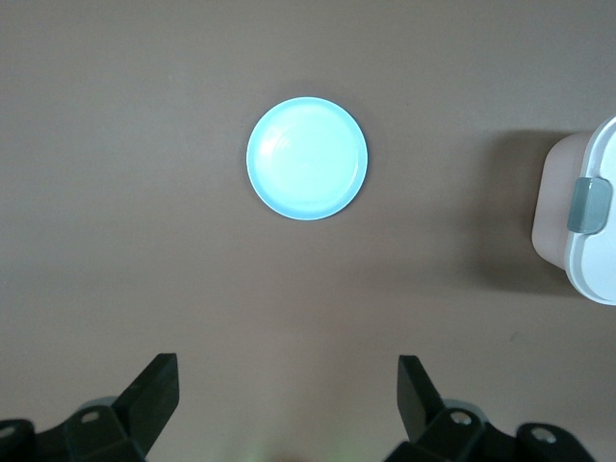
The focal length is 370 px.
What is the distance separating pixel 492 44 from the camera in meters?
0.548

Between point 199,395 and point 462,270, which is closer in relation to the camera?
point 462,270

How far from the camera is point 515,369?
633 millimetres

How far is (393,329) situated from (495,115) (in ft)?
1.232

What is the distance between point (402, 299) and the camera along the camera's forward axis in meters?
0.621

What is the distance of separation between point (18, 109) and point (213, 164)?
32.6cm

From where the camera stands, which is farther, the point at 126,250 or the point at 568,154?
the point at 126,250

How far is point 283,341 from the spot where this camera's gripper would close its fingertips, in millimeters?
495

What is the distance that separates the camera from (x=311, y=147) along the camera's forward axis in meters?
0.576

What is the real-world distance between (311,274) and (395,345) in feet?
0.617

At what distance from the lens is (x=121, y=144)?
1.960ft

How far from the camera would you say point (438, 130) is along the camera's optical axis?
0.572 m

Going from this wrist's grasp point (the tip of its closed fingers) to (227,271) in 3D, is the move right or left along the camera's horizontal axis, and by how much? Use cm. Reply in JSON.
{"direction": "left", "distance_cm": 13.0}

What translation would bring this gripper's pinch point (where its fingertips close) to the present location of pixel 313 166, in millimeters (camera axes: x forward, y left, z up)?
(418, -14, 170)

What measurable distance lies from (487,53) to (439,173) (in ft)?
0.616

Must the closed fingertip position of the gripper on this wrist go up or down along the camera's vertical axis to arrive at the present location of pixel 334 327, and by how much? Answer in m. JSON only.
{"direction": "down", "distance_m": 0.095}

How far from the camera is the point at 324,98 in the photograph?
0.571 metres

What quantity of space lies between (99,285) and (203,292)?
0.183 metres

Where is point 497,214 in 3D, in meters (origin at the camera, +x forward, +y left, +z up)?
(0.590, -0.295, 0.033)

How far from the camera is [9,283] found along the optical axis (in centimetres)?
64.7

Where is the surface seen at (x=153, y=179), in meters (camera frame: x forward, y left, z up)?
(0.605, 0.256, 0.091)

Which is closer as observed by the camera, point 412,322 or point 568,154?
point 568,154

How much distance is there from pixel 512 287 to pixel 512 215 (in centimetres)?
12.0

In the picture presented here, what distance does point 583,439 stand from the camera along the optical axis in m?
0.649

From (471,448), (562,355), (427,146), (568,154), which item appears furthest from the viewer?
(562,355)

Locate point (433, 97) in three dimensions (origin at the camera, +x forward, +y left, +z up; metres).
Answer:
(0.564, -0.186, 0.209)

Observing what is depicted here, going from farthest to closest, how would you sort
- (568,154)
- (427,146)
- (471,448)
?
1. (427,146)
2. (568,154)
3. (471,448)
